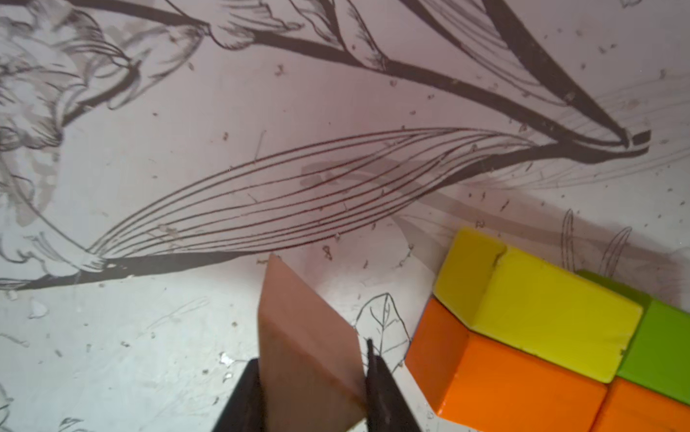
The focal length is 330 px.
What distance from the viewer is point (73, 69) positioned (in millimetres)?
104

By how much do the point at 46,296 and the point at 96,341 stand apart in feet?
0.08

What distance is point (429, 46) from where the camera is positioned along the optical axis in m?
0.13

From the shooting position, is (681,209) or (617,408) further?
(681,209)

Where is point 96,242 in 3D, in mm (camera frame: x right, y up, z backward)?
(-93, -9, -115)

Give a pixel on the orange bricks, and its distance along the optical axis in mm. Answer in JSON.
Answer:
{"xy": [508, 390], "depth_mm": 125}

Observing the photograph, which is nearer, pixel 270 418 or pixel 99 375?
pixel 270 418

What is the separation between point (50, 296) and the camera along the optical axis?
0.12 m

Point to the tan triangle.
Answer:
(299,324)

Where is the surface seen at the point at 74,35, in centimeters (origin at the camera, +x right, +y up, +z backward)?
(-9.5, 5.9, -10.2)

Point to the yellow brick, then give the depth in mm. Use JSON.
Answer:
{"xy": [552, 313], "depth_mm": 123}

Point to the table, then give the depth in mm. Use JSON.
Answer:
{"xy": [158, 131], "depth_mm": 113}

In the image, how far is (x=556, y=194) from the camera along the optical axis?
150 millimetres

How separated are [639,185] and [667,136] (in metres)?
0.02

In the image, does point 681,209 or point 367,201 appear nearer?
point 367,201

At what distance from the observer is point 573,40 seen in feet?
0.46

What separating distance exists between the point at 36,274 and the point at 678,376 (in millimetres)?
240

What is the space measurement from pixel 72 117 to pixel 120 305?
67 millimetres

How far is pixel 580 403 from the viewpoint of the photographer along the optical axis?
0.432 feet

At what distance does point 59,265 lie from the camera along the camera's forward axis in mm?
114

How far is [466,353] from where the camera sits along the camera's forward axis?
11.9 cm
